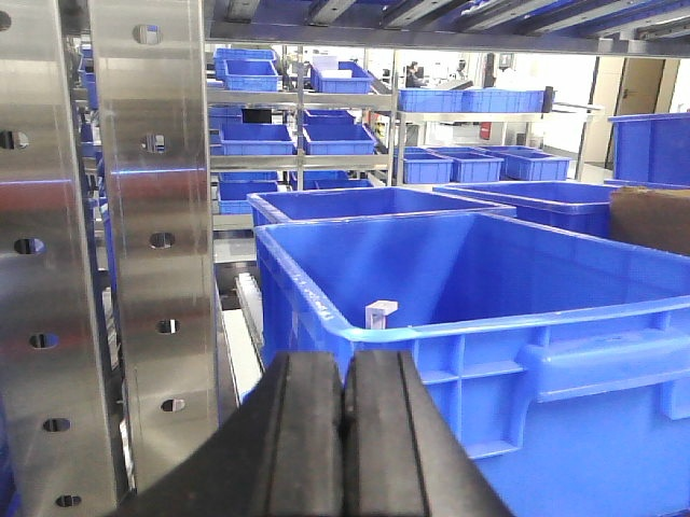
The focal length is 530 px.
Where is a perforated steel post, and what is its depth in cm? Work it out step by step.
Position in the image: (151, 215)
Edge pixels: (115, 246), (211, 236)
Span in pixels = √((211 - 115)² + (246 - 236)²) = 97 px
Real span ≈ 4.6 cm
Depth = focal length · real span / span in pixels = 530 · 4.6 / 97 = 25.1 cm
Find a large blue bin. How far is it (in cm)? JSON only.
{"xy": [519, 323], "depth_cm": 29.3}
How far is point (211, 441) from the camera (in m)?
0.084
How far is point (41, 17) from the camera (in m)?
0.220
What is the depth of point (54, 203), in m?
0.240
